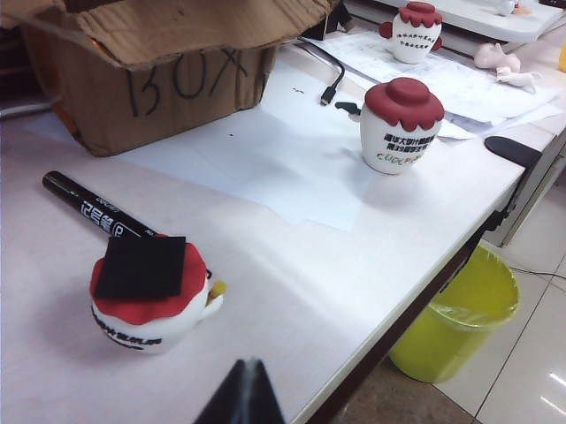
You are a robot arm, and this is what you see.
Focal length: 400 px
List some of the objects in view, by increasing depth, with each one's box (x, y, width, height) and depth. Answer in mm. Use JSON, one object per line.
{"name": "red and white figurine", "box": [90, 243, 134, 110], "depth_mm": 175}
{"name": "black square pad", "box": [95, 237, 91, 62], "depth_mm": 180}
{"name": "black marker pen", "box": [42, 171, 114, 66], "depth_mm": 255}
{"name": "cardboard box", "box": [3, 0, 331, 155], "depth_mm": 293}
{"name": "red and white figurine", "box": [336, 77, 108, 97], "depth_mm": 305}
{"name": "white paper sheet", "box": [27, 60, 350, 171], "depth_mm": 363}
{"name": "black cable", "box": [297, 36, 48, 69], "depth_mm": 447}
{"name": "white paper sheet", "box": [445, 103, 117, 33], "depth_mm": 492}
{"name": "white paper sheet", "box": [313, 32, 247, 92], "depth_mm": 512}
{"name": "red and white figurine", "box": [379, 2, 63, 62], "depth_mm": 531}
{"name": "pink figurine", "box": [474, 43, 47, 29], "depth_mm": 565}
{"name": "yellow-green trash bin", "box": [389, 246, 131, 136], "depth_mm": 794}

